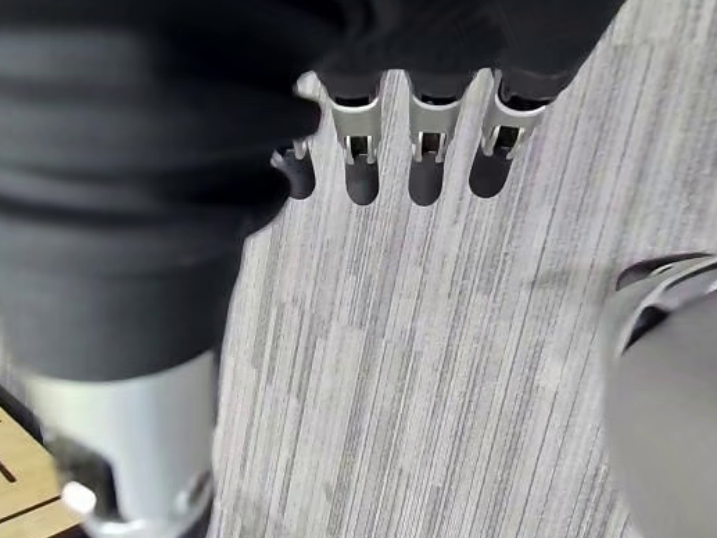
<question>Is the distance from the camera to the spot at pixel (x=321, y=293) greater than the distance to the spot at pixel (x=92, y=320)? (Y/N)</question>
<answer>Y</answer>
<question>Is the distance from the camera to the spot at pixel (x=154, y=488) greater than the distance to the spot at pixel (x=106, y=265)? (Y/N)</question>
<answer>Y</answer>
<question>Is the distance from the camera to the spot at pixel (x=364, y=413) greater than the distance to the spot at pixel (x=537, y=139)? (Y/N)</question>
<answer>Y</answer>
<question>Camera distance of the spot at pixel (x=6, y=257)?</question>
<answer>The spot at pixel (x=6, y=257) lies at roughly 58 mm from the camera.</answer>
<question>Roughly how far is the spot at pixel (x=364, y=413) from the spot at pixel (x=106, y=265) in the actual scene?</question>
<answer>Measured in 3D, the distance from the spot at pixel (x=364, y=413) to the spot at pixel (x=106, y=265) is 1005 mm.</answer>
